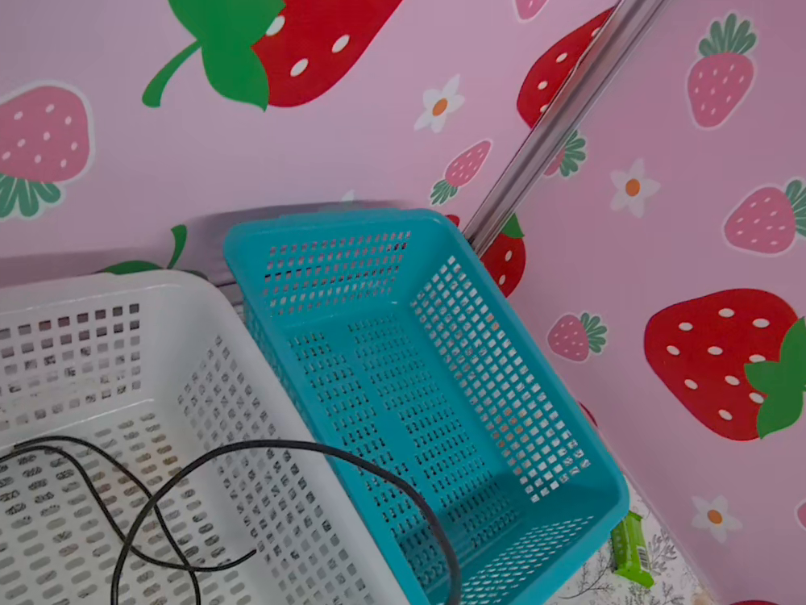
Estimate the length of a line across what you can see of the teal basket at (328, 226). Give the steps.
True size ≈ 34.9 cm
Edge pixels: (307, 215), (559, 589)
Size in pixels = sqrt((559 - 307)^2 + (589 - 215)^2) = 451 px
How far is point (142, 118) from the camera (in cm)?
33.0
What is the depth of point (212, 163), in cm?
39.2
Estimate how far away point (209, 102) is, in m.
0.352
